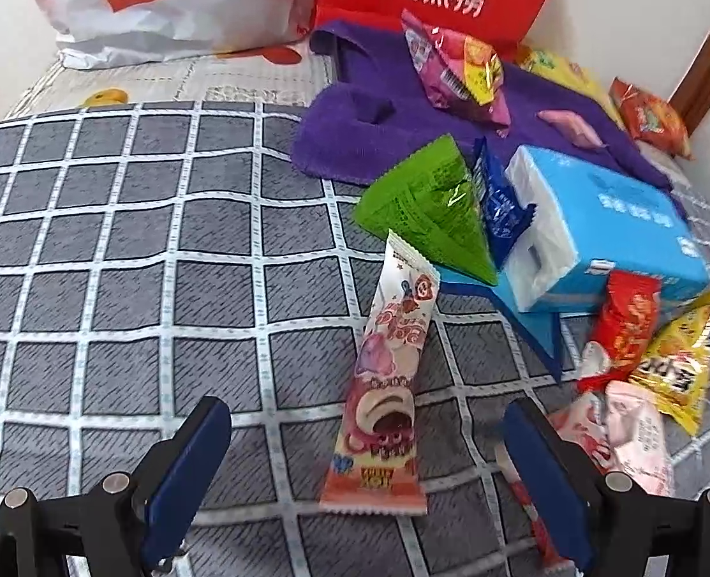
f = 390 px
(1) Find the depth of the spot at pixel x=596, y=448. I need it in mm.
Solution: It's about 142 mm away.
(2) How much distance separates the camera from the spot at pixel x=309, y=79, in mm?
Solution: It's roughly 304 mm from the lens.
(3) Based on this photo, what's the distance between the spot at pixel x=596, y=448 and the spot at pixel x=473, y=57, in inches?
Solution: It's about 10.8 in.
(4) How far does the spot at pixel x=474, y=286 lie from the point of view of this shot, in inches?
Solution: Close to 8.1 in.
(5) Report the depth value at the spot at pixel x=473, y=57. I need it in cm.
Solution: Roughly 25.4 cm from the viewpoint.
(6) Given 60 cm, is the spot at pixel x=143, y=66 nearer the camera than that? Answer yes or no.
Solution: Yes.
